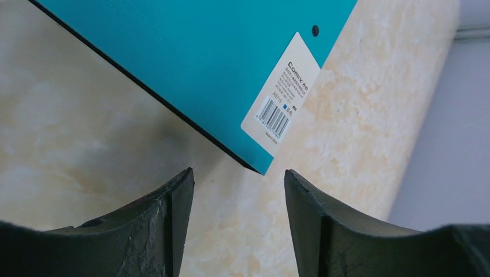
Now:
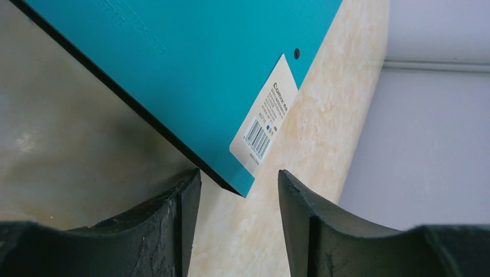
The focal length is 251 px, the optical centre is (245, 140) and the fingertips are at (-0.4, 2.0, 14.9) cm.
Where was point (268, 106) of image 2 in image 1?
[283, 85]
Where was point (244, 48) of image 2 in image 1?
[249, 29]
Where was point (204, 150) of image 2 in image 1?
[215, 127]
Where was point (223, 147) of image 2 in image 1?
[234, 126]
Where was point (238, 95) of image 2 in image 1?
[247, 75]
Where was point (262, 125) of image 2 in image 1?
[277, 104]
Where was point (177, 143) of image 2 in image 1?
[190, 123]
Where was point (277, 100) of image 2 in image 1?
[293, 79]
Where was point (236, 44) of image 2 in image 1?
[240, 26]
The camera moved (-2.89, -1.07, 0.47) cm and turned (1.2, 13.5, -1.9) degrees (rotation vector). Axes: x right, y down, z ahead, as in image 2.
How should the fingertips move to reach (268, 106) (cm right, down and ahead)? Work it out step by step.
Same point in image 1: (283, 85)
Lens distortion: small
Corrected for the turn = (283, 85) rotated by (-1.2, -13.5, 1.9) degrees = (225, 91)
Disparity in x = 225 - 268 = -43 px
Pixels from centre = 225 - 245 = -20 px
Depth = (focal length * move right - pixels from centre * move ahead) / disparity = (251 * (-2.89) - (-20) * 0.47) / (-43) = (-725.39 - (-9.4)) / (-43) = -715.99 / (-43) = 16.7 cm
Right of the camera = (x - centre x) * depth / focal length = (268 - 245) * 16.7 / 251 = 1.5 cm
Down from the camera = (y - centre y) * depth / focal length = (106 - 140) * 16.7 / 251 = -2.3 cm
From the fingertips = (right, down, depth) - fingertips = (1.5, -2.3, 16.7) - (-0.4, 2.0, 14.9) = (1.9, -4.3, 1.8) cm
Would the fingertips close on that exact spot? no
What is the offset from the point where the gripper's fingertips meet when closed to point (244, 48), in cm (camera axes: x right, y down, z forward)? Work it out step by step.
Same point in image 1: (249, 29)
Lens distortion: small
Corrected for the turn = (249, 29) rotated by (-1.2, -13.5, 1.9) degrees = (193, 32)
Disparity in x = 193 - 244 = -51 px
Pixels from centre = 193 - 245 = -52 px
Depth = (focal length * move right - pixels from centre * move ahead) / disparity = (251 * (-2.89) - (-52) * 0.47) / (-51) = (-725.39 - (-24.44)) / (-51) = -700.95 / (-51) = 13.7 cm
Right of the camera = (x - centre x) * depth / focal length = (244 - 245) * 13.7 / 251 = -0.1 cm
Down from the camera = (y - centre y) * depth / focal length = (48 - 140) * 13.7 / 251 = -5.0 cm
From the fingertips = (right, down, depth) - fingertips = (-0.1, -5.0, 13.7) - (-0.4, 2.0, 14.9) = (0.3, -7.0, -1.2) cm
Would the fingertips close on that exact spot? no
